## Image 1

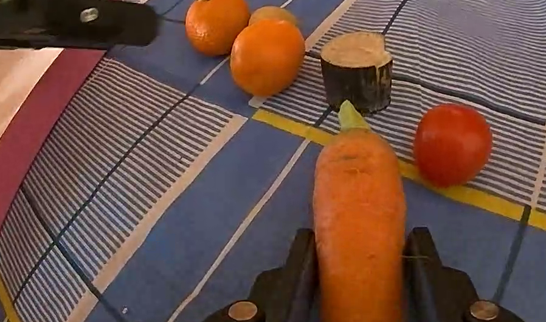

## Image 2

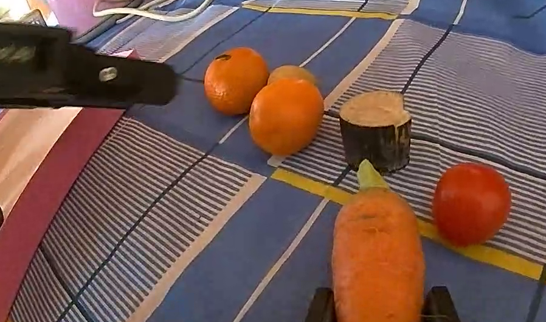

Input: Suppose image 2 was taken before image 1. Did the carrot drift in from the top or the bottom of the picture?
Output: the bottom
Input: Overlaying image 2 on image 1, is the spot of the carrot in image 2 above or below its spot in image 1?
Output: below
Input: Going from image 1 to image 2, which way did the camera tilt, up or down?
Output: up
